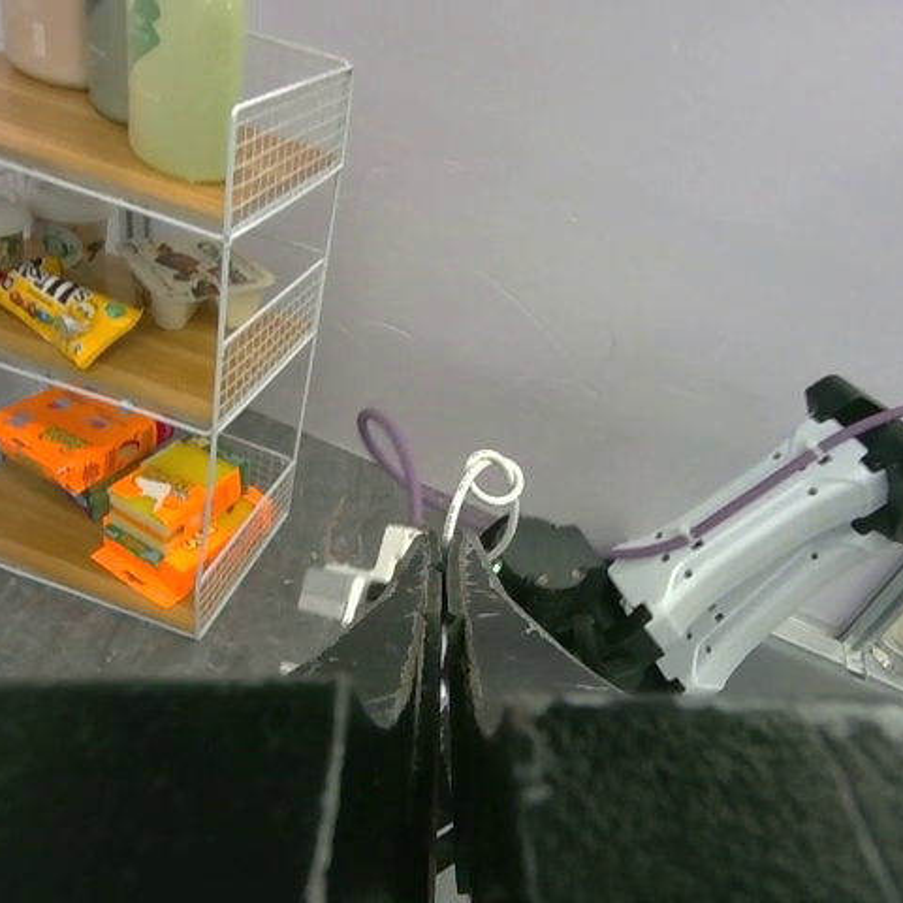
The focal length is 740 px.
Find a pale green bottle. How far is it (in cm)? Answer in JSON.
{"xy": [190, 42], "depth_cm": 43.5}
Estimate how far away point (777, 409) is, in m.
0.792
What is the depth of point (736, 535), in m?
0.477
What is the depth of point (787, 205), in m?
0.693
